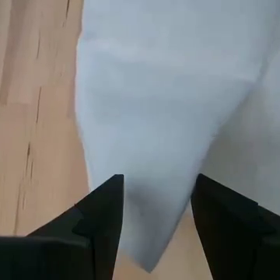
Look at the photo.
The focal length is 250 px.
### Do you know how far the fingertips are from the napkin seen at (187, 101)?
Roughly 67 mm.

